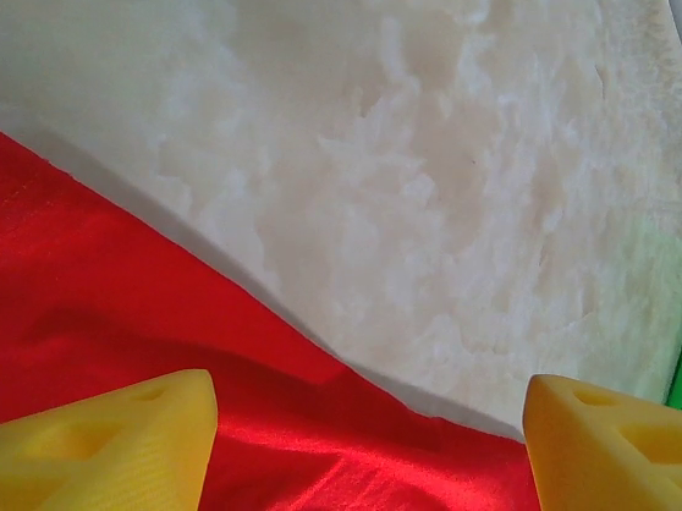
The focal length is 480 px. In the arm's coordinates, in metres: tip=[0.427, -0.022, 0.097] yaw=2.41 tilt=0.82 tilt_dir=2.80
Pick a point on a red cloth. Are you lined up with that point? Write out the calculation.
Red cloth: pixel (98, 306)
Spot straight below the gripper: (200, 305)
Error right in the image ≈ -0.027 m
Error up in the image ≈ 0.005 m
Image right, in the arm's axes = (cos(yaw), sin(yaw)) = (cos(2.41), sin(2.41)) = (-0.744, 0.668)
Image up, in the arm's axes = (-sin(yaw), cos(yaw)) = (-0.668, -0.744)
Move = error right × image right + error up × image up = -0.027 × (-0.744, 0.668) + 0.005 × (-0.668, -0.744) = (0.017, -0.022) m
Target = tip + move = (0.427, -0.022) + (0.017, -0.022) = (0.444, -0.044) m
Length of the move = √(0.017² + (-0.022)²) = 0.028 m
Lined up (within 0.02 m)? 0.028 ≥ 0.02, so no
